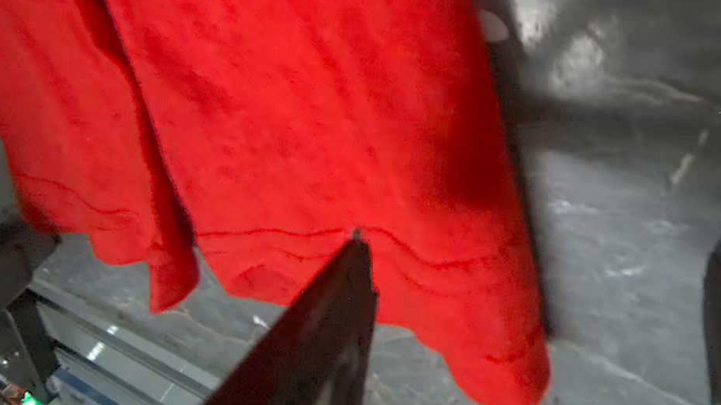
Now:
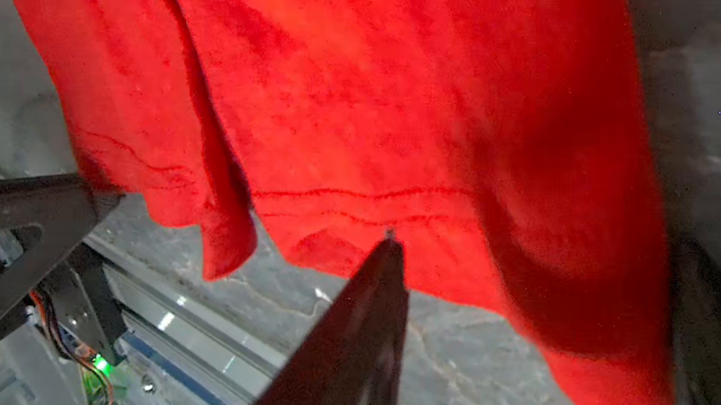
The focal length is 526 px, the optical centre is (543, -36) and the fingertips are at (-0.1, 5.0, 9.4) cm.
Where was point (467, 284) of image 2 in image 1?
[385, 306]
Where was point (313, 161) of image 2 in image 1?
[252, 205]
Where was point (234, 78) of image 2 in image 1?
[182, 134]
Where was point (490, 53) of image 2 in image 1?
[396, 123]
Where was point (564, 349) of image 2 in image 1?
[466, 356]
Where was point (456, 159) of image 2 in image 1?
[373, 204]
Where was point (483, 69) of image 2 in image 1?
[391, 135]
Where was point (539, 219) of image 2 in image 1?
[442, 251]
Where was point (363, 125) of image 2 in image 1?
[295, 175]
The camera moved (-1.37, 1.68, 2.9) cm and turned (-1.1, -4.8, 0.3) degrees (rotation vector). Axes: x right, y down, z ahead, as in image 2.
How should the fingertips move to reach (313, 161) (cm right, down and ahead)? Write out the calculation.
Same point in image 1: (252, 205)
Lens distortion: small, but non-square pixels can throw off triangulation
Depth ≈ 13.2 cm
Right of the camera ≈ -5.8 cm
Down from the camera ≈ 4.6 cm
Offset = (right, down, depth) - fingertips = (-5.8, 4.6, 13.2) - (-0.1, 5.0, 9.4) = (-5.7, -0.4, 3.8) cm
Would the fingertips close on that exact spot? no
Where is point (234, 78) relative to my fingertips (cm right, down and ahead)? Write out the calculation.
Same point in image 1: (182, 134)
Lens distortion: small, but non-square pixels can throw off triangulation
Depth ≈ 13.5 cm
Right of the camera ≈ -7.9 cm
Down from the camera ≈ 2.7 cm
Offset = (right, down, depth) - fingertips = (-7.9, 2.7, 13.5) - (-0.1, 5.0, 9.4) = (-7.8, -2.3, 4.1) cm
Would the fingertips close on that exact spot? no
